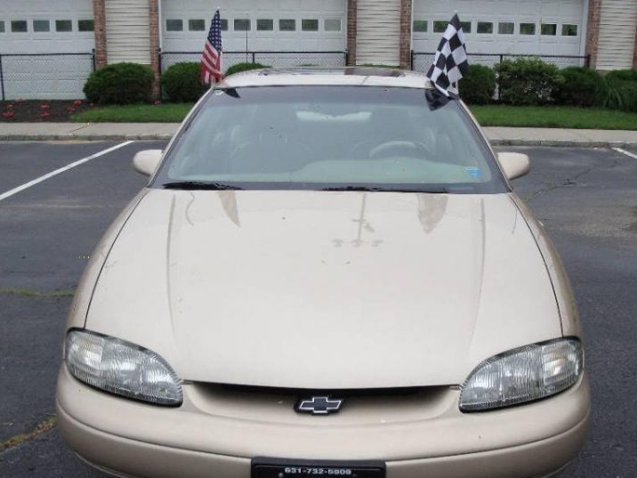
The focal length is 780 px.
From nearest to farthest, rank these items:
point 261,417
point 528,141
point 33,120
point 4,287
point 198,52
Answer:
1. point 261,417
2. point 4,287
3. point 528,141
4. point 33,120
5. point 198,52

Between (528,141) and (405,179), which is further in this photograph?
(528,141)

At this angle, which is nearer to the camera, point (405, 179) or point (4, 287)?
point (405, 179)

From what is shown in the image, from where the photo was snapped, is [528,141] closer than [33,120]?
Yes

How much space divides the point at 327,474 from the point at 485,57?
63.0 feet

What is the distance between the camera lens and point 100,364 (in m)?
2.43

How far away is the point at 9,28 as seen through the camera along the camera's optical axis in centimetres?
1989

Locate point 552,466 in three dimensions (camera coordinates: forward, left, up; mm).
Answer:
(2319, -709, -689)

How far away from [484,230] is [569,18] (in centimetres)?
1943

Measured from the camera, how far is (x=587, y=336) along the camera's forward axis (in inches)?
179

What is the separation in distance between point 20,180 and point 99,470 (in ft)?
26.4

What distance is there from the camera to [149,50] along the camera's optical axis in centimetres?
1974

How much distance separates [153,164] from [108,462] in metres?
1.97

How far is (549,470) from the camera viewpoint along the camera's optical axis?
2319mm

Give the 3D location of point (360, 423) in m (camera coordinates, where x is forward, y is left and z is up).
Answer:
(2.21, -0.12, -0.53)

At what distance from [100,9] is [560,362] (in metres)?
19.1

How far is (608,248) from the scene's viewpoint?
6564 millimetres

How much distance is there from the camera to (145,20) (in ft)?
64.7

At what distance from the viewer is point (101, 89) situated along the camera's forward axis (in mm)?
17909

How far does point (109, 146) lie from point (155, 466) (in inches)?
444

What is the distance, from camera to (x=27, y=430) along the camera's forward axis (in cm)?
343

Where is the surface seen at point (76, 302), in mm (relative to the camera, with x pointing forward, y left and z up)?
(2683, 836, -218)

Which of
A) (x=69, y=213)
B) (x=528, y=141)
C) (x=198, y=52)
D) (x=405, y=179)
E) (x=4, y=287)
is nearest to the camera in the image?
(x=405, y=179)
